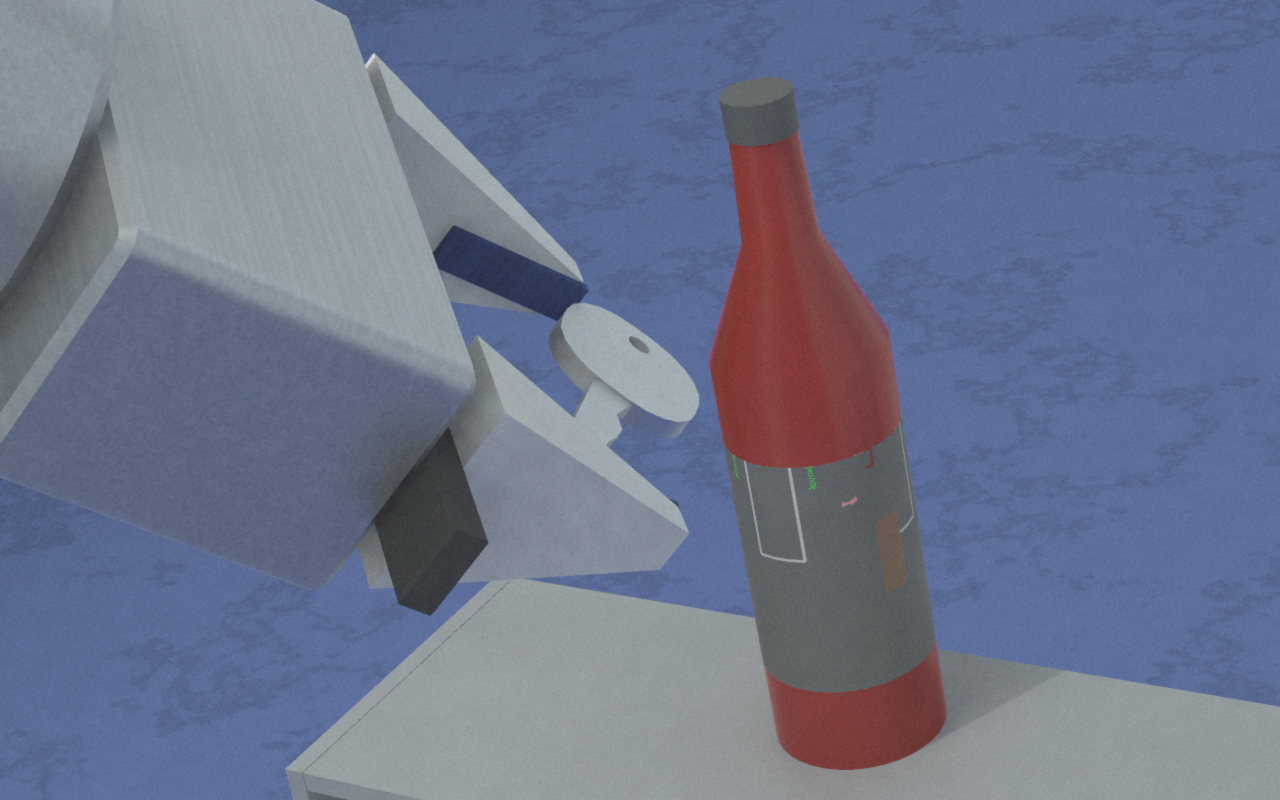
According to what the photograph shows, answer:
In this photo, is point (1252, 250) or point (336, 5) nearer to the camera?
point (1252, 250)

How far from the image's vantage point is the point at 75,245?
38.3 centimetres

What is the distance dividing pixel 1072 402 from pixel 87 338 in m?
2.454

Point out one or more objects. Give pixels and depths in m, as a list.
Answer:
- key (621, 375): 0.476 m

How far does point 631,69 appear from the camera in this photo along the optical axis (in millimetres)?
3748

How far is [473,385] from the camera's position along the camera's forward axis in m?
0.400

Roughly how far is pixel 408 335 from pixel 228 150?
36 millimetres

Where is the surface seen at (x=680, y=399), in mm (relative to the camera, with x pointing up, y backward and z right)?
(0, -483, 6)

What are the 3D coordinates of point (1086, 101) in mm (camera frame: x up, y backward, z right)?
(331, -3410, 496)

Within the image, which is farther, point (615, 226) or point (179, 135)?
point (615, 226)

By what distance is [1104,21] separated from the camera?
11.865 feet

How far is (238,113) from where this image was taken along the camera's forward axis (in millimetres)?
416

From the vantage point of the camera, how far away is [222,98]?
41.7cm

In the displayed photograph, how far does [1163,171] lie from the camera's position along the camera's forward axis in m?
3.206

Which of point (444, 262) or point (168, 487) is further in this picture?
point (444, 262)

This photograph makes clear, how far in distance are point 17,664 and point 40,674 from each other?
0.112 ft

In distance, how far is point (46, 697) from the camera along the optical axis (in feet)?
8.647

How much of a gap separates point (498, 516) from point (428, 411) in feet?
0.087
